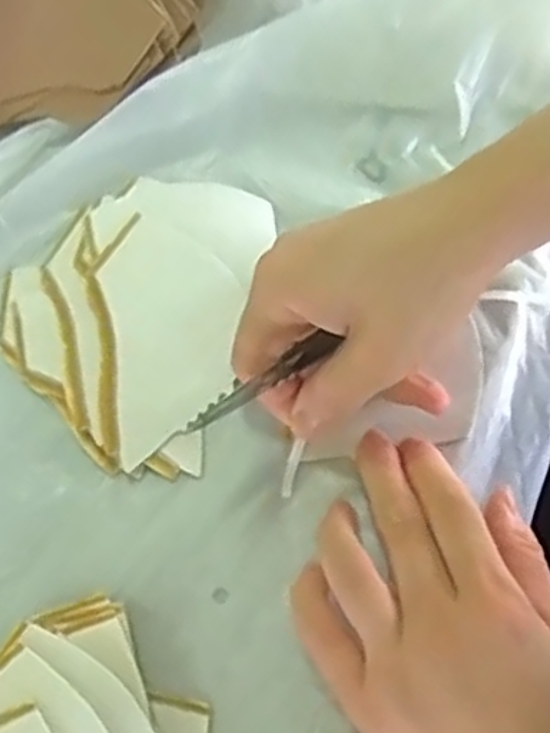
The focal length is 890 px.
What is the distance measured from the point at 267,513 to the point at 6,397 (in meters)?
0.118

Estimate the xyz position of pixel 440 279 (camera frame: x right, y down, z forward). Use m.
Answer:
(0.056, -0.029, 0.302)

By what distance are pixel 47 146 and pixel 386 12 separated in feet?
0.519

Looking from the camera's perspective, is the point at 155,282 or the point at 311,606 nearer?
the point at 311,606

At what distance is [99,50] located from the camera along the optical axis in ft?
1.299

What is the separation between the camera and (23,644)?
31.9 cm

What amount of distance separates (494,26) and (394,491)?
0.695ft

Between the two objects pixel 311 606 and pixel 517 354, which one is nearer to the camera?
pixel 311 606

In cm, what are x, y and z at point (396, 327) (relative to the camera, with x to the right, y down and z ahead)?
(4.2, -1.3, 30.5)

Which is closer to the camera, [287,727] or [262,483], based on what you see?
[287,727]

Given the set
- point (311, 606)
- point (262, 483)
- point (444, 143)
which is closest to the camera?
point (311, 606)

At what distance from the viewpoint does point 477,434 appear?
0.354m

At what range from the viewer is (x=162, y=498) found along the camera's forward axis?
35.1 cm

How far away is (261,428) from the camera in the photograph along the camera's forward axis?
35.7 cm

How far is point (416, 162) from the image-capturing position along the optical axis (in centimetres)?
38.7

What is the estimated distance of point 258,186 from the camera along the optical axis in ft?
1.277

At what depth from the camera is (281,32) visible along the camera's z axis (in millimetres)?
395

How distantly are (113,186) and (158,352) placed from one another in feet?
0.268

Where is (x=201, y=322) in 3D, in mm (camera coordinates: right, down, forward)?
(-30, -17, 363)

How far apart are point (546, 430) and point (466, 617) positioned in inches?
4.07

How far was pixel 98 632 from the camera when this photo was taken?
0.325 metres

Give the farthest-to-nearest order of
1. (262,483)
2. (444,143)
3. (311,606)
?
1. (444,143)
2. (262,483)
3. (311,606)

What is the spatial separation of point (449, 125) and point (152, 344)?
16.1cm
